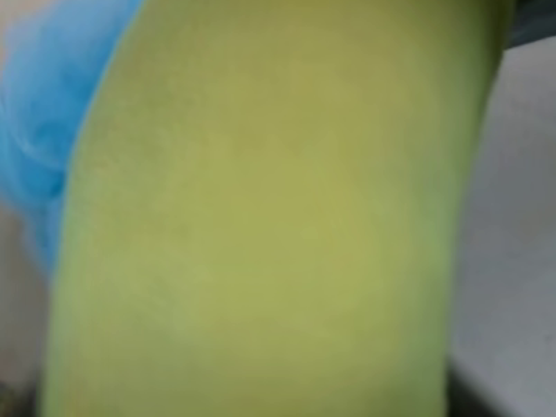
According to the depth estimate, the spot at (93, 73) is 28.3 centimetres from the camera.
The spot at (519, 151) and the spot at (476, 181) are 2.1 centimetres apart.
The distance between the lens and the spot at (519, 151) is 35.7 centimetres.
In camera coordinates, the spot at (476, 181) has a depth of 35.8 centimetres.
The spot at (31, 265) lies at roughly 38.3 centimetres from the camera.
